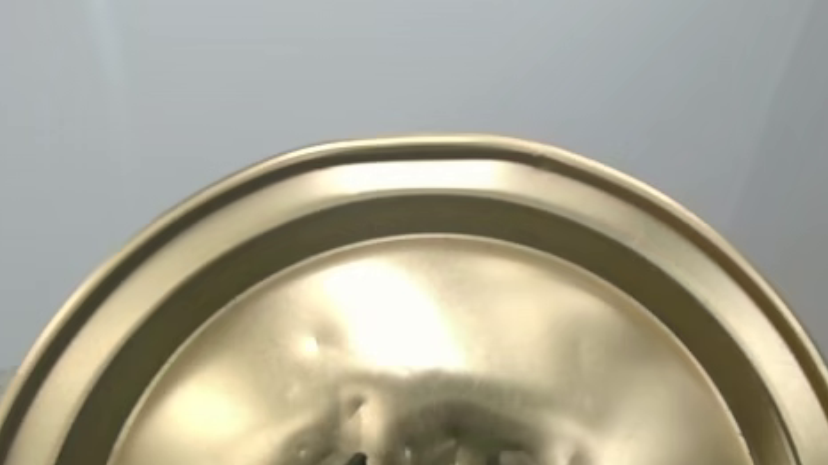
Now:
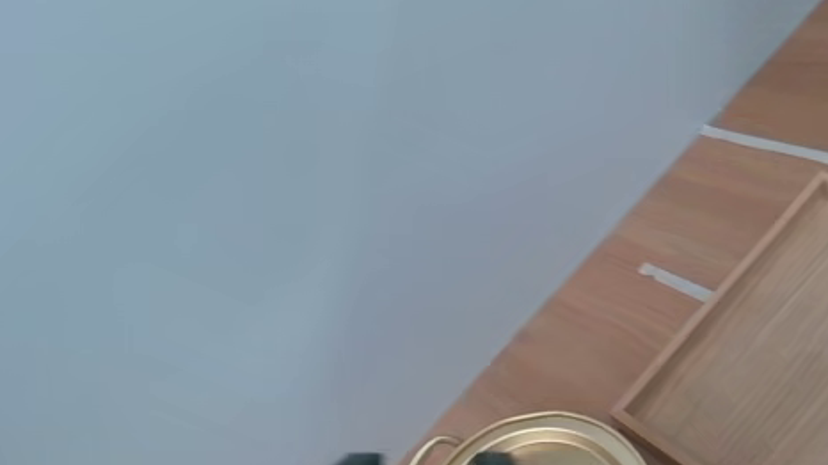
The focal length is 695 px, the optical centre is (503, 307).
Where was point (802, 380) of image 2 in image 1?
out of view
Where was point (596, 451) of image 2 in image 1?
out of view
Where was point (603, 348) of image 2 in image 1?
out of view
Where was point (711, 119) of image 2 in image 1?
out of view
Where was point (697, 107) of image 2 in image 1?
out of view
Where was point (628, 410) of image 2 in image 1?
out of view
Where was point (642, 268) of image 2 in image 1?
out of view
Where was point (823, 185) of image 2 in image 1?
out of view
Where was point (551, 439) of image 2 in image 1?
out of view
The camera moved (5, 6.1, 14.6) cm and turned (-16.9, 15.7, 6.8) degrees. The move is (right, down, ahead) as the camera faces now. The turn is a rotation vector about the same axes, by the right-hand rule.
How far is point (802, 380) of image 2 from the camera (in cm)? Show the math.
Match in image 1: out of view, so can't triangulate
Estimated depth ≈ 46.5 cm
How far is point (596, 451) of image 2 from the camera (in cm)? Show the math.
Match in image 1: out of view, so can't triangulate
Estimated depth ≈ 43.2 cm
